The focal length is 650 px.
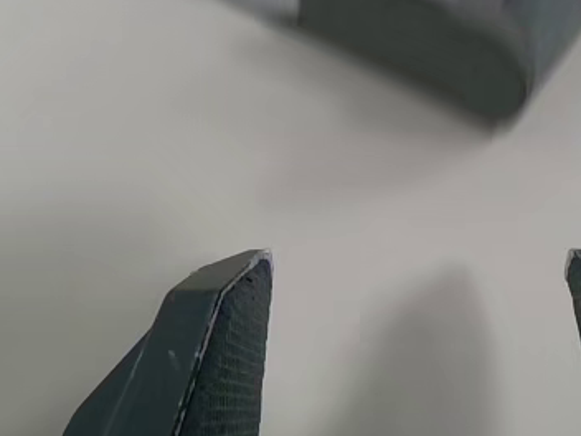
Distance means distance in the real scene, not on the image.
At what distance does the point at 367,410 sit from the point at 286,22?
0.323 ft

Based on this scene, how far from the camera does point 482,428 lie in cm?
11.4

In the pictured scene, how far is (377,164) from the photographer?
0.146 meters

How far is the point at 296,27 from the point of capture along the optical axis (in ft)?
0.540

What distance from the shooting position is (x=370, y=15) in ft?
0.459

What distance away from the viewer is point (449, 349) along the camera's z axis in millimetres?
122

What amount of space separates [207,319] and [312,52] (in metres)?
0.104

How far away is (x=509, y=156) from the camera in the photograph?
0.143 metres

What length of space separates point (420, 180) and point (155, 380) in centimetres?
8.9

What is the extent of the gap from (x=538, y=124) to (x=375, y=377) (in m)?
0.070

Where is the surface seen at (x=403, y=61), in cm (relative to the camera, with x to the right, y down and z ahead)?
(2.6, -3.6, 14.7)

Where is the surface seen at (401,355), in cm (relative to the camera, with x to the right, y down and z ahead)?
(2.1, 2.6, 12.3)

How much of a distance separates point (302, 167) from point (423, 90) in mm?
34

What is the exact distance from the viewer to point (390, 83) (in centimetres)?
15.6

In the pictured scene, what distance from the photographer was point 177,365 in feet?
0.226

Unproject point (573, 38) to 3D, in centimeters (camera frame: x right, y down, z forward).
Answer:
(6.7, -4.2, 14.7)

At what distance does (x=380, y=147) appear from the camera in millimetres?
148

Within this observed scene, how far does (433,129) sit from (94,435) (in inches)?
4.21
